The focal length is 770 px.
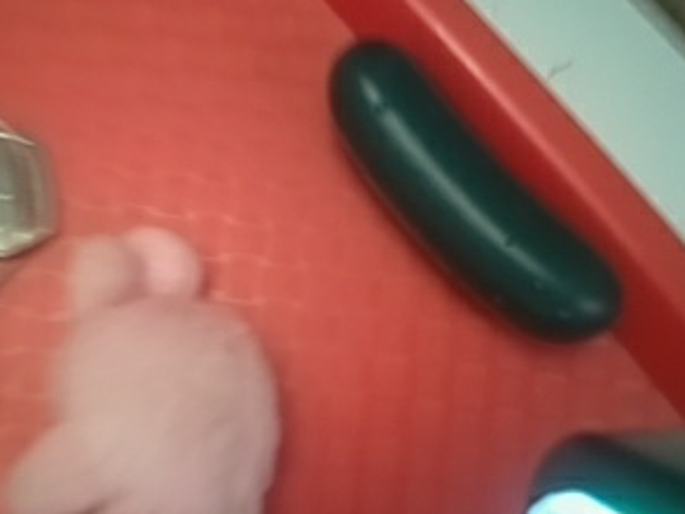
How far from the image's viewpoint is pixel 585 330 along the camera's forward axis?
0.15m

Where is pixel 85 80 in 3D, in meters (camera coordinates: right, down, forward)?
(-0.057, -0.040, 0.167)

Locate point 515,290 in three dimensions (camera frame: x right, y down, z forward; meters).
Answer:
(0.032, 0.006, 0.147)

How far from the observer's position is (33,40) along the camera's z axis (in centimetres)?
16.8

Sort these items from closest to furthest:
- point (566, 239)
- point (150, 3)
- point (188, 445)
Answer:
point (188, 445), point (566, 239), point (150, 3)

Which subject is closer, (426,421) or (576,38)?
(426,421)

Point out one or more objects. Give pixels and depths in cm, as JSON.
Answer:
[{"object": "bunny", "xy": [167, 461], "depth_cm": 12.3}]

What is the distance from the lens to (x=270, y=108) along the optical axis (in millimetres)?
170

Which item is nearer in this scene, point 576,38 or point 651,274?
point 651,274

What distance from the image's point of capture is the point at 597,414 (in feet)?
0.54

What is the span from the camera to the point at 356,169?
169 mm

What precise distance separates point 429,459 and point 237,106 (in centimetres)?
8.6

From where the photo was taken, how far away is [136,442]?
12.3 cm

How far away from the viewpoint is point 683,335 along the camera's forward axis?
156mm

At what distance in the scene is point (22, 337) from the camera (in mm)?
156

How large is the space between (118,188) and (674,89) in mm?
130

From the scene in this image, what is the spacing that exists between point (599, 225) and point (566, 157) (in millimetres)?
15

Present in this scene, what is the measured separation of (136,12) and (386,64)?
62 millimetres
